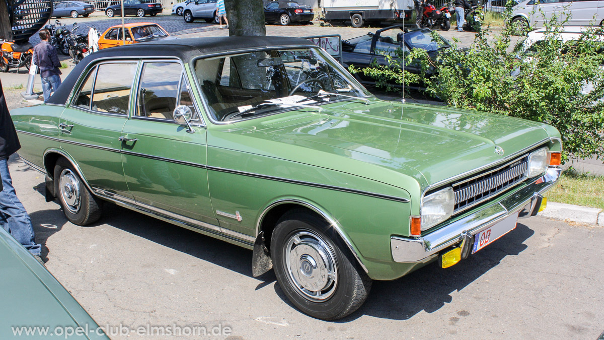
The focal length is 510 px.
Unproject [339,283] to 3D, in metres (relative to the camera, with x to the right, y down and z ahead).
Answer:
(0.24, 0.71, 3.18)

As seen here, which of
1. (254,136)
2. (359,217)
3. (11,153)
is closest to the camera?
(359,217)

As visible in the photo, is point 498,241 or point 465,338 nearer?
point 465,338

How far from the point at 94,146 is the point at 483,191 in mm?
3275

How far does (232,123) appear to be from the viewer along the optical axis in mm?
3754

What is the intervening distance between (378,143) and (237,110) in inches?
49.1

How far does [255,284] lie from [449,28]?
21.1 meters

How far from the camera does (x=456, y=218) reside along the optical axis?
3.10 m

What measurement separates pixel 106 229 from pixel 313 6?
29.5 m

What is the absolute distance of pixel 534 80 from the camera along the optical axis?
5477mm

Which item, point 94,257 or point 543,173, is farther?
point 94,257

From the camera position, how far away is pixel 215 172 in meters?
3.59

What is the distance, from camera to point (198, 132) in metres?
3.74

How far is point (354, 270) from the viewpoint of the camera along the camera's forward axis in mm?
3096

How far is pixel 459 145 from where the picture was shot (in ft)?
10.6

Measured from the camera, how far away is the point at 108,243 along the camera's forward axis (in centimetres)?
480

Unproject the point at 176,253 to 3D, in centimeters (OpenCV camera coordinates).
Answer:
(-112, 74, 453)

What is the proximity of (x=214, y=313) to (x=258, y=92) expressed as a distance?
183cm

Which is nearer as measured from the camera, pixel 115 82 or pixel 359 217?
pixel 359 217

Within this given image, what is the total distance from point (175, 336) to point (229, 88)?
194cm

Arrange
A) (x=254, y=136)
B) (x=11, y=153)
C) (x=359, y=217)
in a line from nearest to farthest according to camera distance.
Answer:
1. (x=359, y=217)
2. (x=254, y=136)
3. (x=11, y=153)

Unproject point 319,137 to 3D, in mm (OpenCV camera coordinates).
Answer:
(117, -220, 3398)

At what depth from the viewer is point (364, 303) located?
3.59 meters
